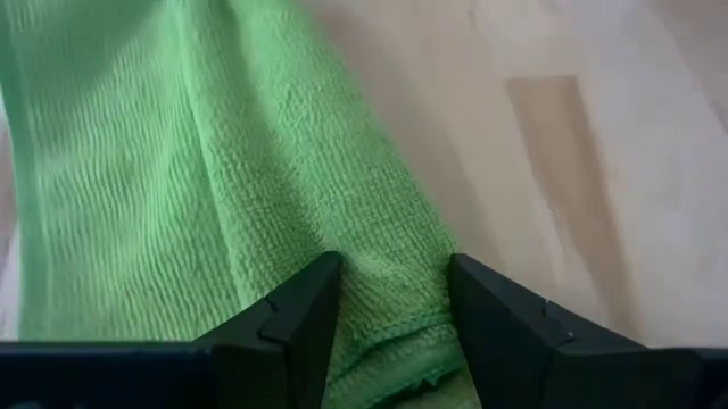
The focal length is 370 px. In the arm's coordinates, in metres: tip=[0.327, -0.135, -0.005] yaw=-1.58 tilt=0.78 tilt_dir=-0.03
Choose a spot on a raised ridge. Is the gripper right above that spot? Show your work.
Raised ridge: pixel (387, 298)
Where the gripper would land: (400, 271)
Error right in the picture: about -0.005 m
Error up in the picture: about -0.009 m
Picture right, in the arm's axes = (cos(yaw), sin(yaw)) = (cos(-1.58), sin(-1.58)) = (-0.009, -1.000)
Picture up, in the arm's axes = (-sin(yaw), cos(yaw)) = (1.000, -0.009)
Move = error right * picture right + error up * picture up = -0.005 * (-0.009, -1.000) + (-0.009) * (1.000, -0.009) = (-0.009, 0.005) m
Target = tip + move = (0.327, -0.135) + (-0.009, 0.005) = (0.318, -0.130) m
Distance to move = sqrt((-0.009)^2 + 0.005^2) = 0.010 m
Lined up (within 0.02 m)? 0.010 < 0.02, so yes
